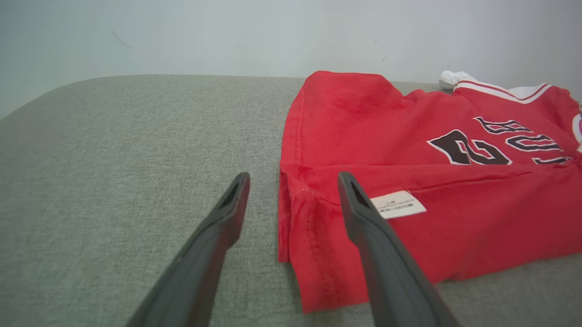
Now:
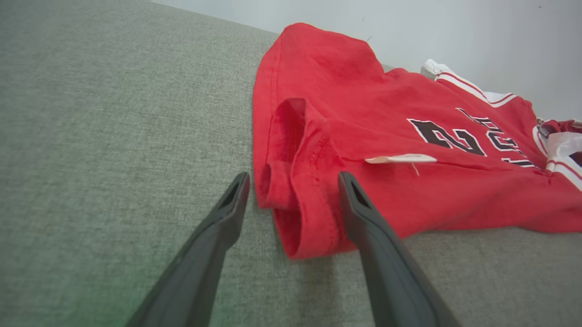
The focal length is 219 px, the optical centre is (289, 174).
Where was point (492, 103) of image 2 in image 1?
[522, 100]
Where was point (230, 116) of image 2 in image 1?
[273, 173]
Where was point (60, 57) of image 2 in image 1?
[141, 146]
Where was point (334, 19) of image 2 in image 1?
[349, 48]
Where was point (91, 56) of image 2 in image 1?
[162, 140]
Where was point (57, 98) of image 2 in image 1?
[146, 181]
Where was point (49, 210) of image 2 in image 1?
[159, 272]
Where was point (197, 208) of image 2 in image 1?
[261, 257]
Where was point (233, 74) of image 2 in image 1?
[270, 133]
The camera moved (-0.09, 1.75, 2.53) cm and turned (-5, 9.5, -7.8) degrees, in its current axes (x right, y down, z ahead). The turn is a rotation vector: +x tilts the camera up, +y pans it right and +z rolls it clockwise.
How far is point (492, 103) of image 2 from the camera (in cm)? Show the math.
In image 1: (522, 100)
Lens distortion: too large to triangulate
Depth by eye ≈ 30.1 cm
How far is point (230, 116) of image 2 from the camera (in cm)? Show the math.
In image 1: (273, 173)
Lens distortion: small
With the camera's turn undone = (273, 173) rotated by (5, -9.5, 7.8) degrees = (237, 149)
Parallax in y = 149 - 116 = 33 px
Pixels from centre = 149 - 174 = -25 px
Depth = (focal length × move down - pixels from centre × move ahead) / parallax = (219 × 1.75 - (-25) × 2.53) / 33 = (383.25 - (-63.25)) / 33 = 446.5 / 33 = 13.5 cm
